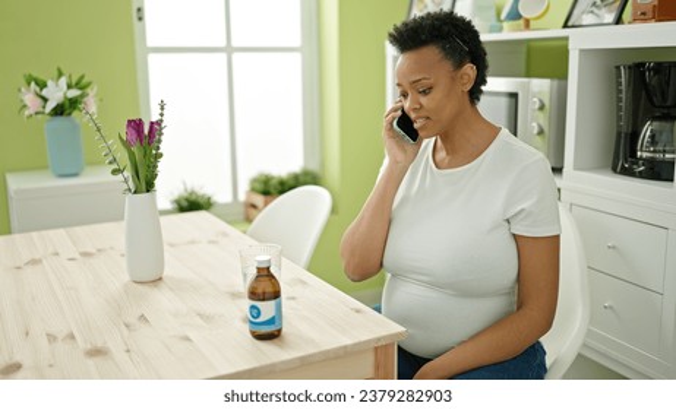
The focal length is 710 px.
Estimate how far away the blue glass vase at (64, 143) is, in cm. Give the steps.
Endpoints: (60, 116), (68, 177)
True size ≈ 22.3 cm
Size in pixels = sqrt((68 - 60)^2 + (177 - 116)^2) = 62 px
Depth = focal length * true size / size in pixels = 710 * 22.3 / 62 = 255.4 cm
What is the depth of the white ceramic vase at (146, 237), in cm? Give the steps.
Endpoints: (140, 194), (147, 282)
True size ≈ 19.0 cm
Size in pixels = sqrt((147 - 140)^2 + (282 - 194)^2) = 88 px
Depth = focal length * true size / size in pixels = 710 * 19.0 / 88 = 153.3 cm
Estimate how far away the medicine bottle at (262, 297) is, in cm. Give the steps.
Endpoints: (264, 255), (264, 340)
True size ≈ 14.2 cm
Size in pixels = 340 - 255 = 85 px
Depth = focal length * true size / size in pixels = 710 * 14.2 / 85 = 118.6 cm
